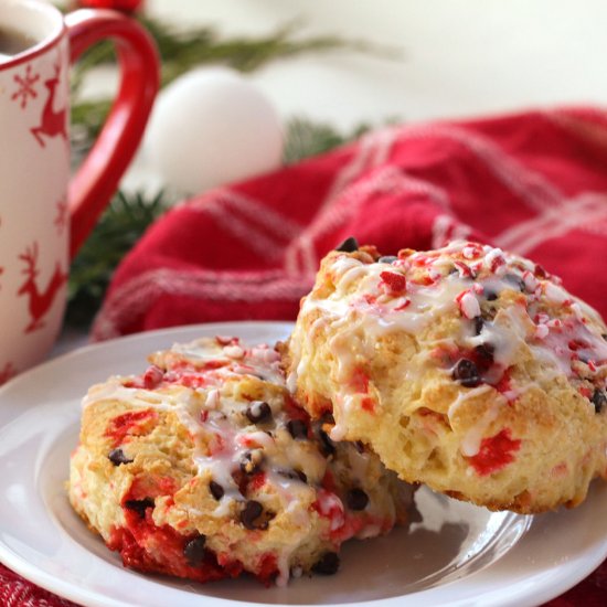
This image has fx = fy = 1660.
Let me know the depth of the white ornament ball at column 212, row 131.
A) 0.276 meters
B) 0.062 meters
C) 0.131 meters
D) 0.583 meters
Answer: D) 0.583 meters
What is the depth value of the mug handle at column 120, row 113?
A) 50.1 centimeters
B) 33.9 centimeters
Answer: A) 50.1 centimeters
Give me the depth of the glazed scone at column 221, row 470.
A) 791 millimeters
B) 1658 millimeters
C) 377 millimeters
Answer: C) 377 millimeters
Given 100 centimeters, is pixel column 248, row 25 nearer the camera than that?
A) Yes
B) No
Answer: A) Yes
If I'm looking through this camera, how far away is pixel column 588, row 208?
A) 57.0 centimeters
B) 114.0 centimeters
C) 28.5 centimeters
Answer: A) 57.0 centimeters
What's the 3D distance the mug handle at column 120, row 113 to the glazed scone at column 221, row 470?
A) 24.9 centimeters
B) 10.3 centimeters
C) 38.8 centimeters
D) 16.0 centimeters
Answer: D) 16.0 centimeters
